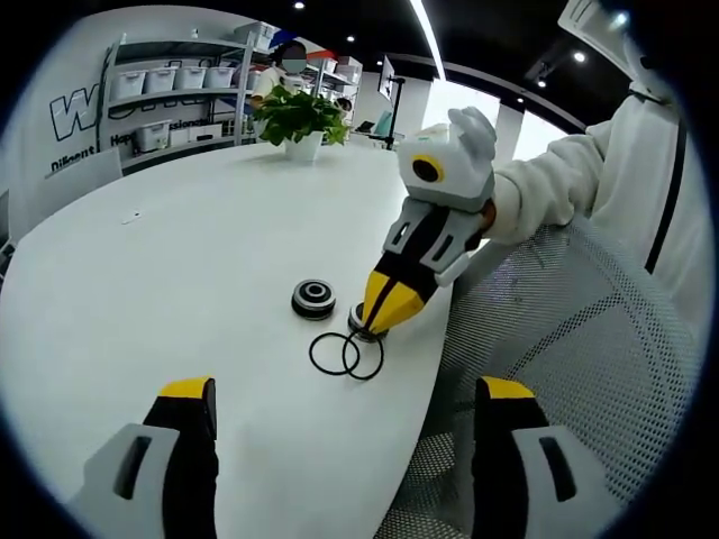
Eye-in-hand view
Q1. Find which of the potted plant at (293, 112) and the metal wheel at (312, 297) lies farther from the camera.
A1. the potted plant

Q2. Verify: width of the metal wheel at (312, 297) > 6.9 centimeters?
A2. no

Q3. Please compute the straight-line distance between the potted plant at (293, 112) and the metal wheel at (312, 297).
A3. 76.8 centimeters

